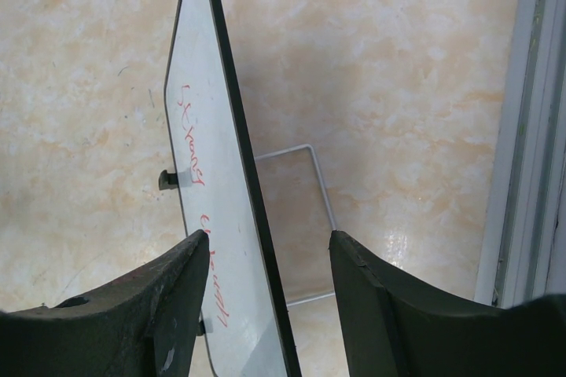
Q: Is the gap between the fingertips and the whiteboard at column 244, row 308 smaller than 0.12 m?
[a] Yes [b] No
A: [a] Yes
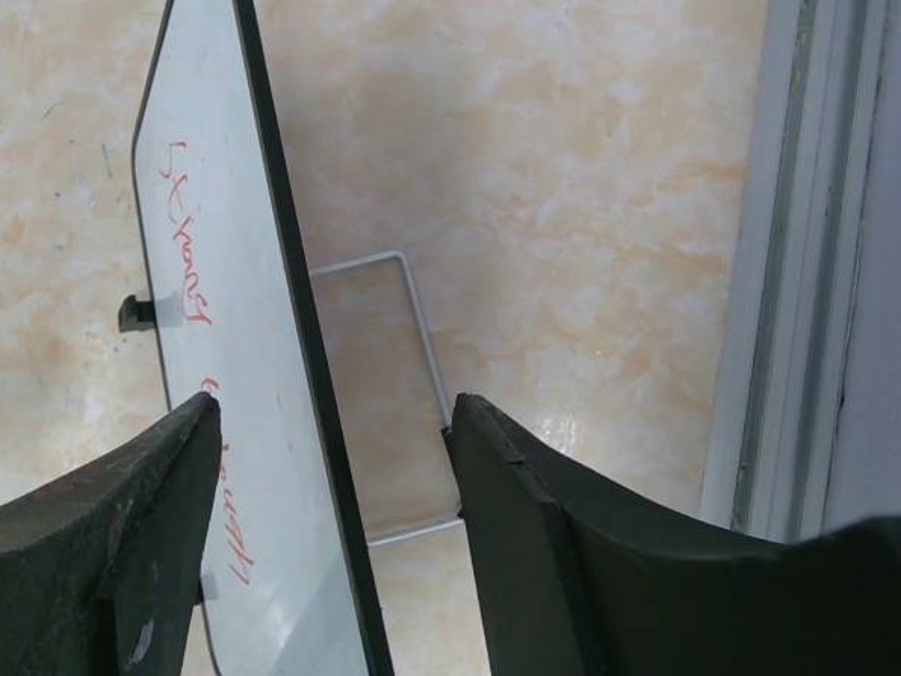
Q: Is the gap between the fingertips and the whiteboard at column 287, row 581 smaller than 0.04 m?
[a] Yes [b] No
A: [b] No
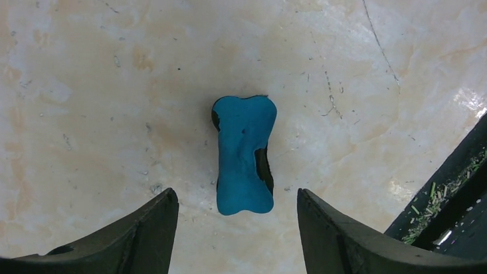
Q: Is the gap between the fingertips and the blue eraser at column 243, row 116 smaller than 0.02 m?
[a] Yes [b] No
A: [b] No
